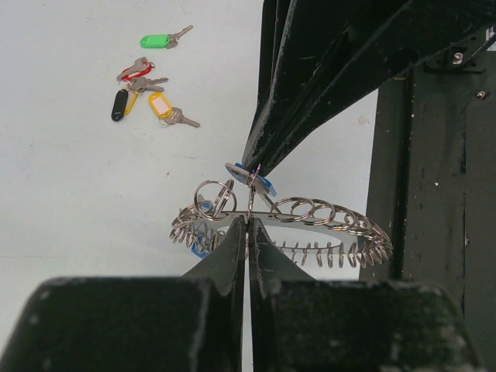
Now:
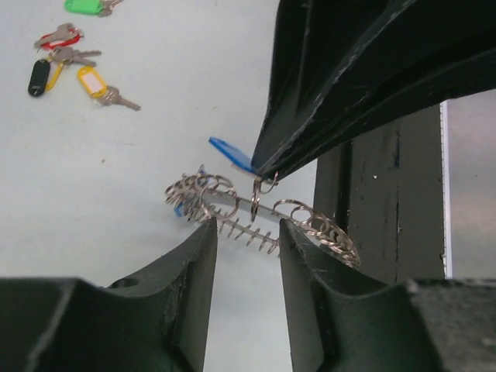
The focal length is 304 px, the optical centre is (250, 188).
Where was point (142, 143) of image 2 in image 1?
[201, 157]
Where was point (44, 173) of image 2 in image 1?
[121, 185]
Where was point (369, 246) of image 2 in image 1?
[430, 258]
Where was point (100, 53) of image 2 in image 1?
[167, 79]
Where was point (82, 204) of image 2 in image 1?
[150, 211]
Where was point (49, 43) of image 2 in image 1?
[128, 75]
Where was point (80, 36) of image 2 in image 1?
[152, 67]
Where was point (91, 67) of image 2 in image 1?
[160, 92]
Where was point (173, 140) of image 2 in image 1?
[229, 153]
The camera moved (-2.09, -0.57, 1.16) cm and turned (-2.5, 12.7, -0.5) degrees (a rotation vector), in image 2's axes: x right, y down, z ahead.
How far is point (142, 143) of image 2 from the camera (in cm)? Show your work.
Match in image 1: (201, 157)
Lens distortion: small
Without the rotation = (201, 157) rotated by (2.5, -12.7, 0.5) degrees = (128, 140)
Disparity in x = 128 − 142 = -14 px
Pixels from centre = 128 − 250 = -122 px
Depth = (focal length × move right − pixels from centre × move ahead) / disparity = (304 × (-2.09) − (-122) × 1.16) / (-14) = (-635.36 − (-141.52)) / (-14) = -493.84 / (-14) = 35.3 cm
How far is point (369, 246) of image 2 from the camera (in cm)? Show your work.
Match in image 1: (430, 258)
Lens distortion: small
Without the rotation = (430, 258) rotated by (2.5, -12.7, 0.5) degrees = (347, 239)
Disparity in x = 347 − 369 = -22 px
Pixels from centre = 347 − 250 = 97 px
Depth = (focal length × move right − pixels from centre × move ahead) / disparity = (304 × (-2.09) − 97 × 1.16) / (-22) = (-635.36 − 112.52) / (-22) = -747.88 / (-22) = 34.0 cm
